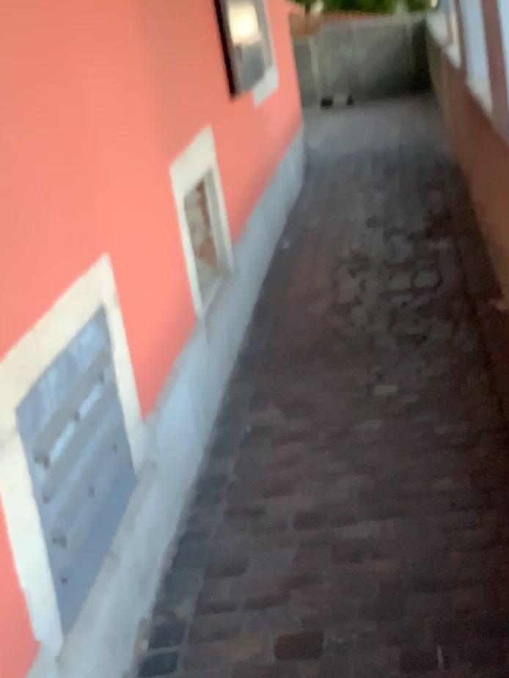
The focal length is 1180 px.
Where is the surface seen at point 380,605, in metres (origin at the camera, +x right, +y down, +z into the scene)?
(0.26, 0.56, 2.49)

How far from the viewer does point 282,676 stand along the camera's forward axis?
2.31m

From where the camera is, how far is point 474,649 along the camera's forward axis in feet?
7.50

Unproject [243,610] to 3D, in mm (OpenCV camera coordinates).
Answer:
(-22, 576, 2561)

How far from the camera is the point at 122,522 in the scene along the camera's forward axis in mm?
2615

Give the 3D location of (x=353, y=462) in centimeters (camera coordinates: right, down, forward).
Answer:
(26, 33, 317)

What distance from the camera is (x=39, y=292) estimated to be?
2.23 metres

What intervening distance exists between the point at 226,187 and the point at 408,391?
1.48 meters

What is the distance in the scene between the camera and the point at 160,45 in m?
3.60

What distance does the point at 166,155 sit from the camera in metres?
3.47

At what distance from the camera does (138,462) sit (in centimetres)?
282

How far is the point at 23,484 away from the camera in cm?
200

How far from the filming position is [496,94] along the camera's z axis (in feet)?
10.9

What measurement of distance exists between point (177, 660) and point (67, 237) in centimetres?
88
